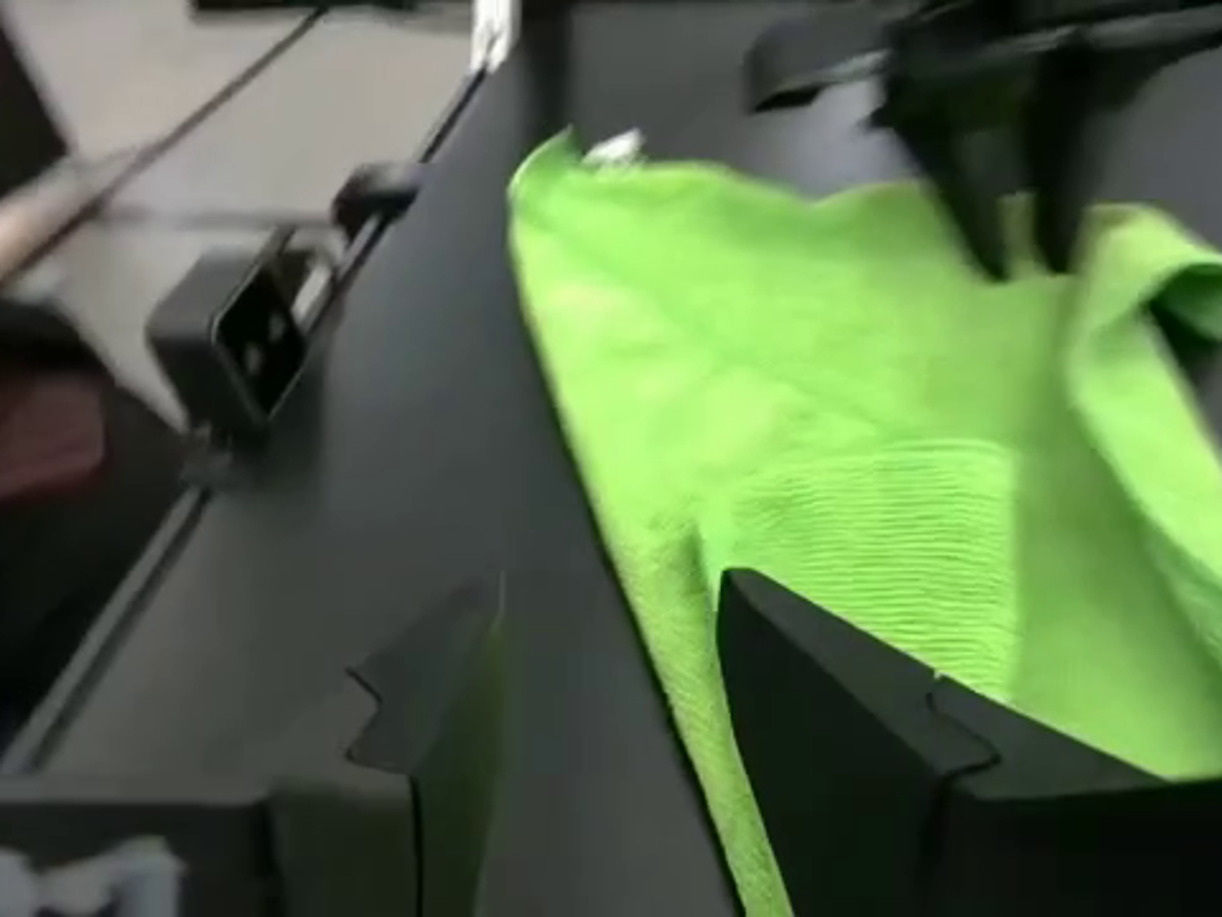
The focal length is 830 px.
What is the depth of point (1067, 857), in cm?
4.6
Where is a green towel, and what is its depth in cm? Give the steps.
Location: (869, 424)
Endpoints: (606, 541), (1189, 396)
Span in pixels = √((1189 - 606)² + (541 - 396)²) = 601 px
True span ≈ 17.4 cm
Distance = focal length × true span / span in pixels = 830 × 17.4 / 601 = 24.0 cm
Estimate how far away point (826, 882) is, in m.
0.08
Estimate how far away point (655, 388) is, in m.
0.28
